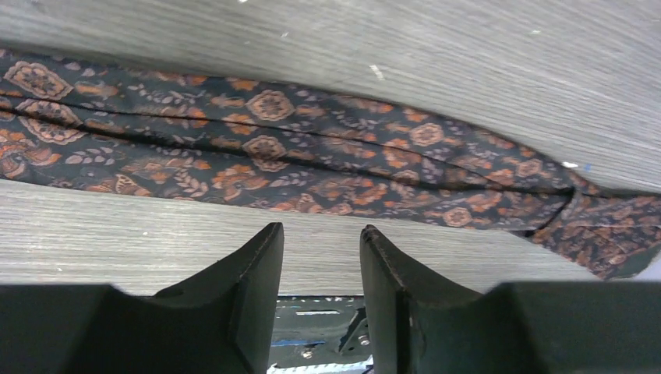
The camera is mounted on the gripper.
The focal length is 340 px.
How far do the arm's fingertips sit from the fabric near 113,128? Tell me briefly. -> Looks like 0.099 m.
